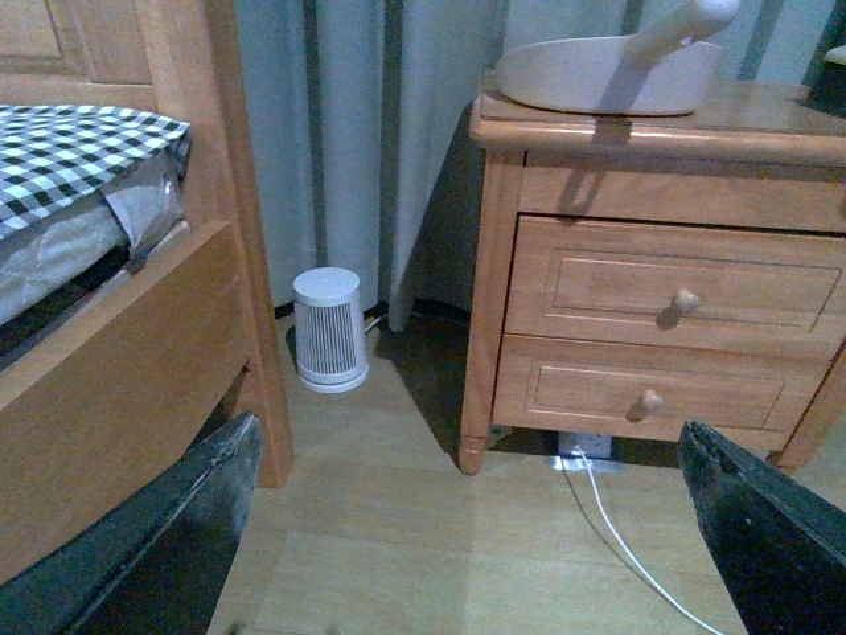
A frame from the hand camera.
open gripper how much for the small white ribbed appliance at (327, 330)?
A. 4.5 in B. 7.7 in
A
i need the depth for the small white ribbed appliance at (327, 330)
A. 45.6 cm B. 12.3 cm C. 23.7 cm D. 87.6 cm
D
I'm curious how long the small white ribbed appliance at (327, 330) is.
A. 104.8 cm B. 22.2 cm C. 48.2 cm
B
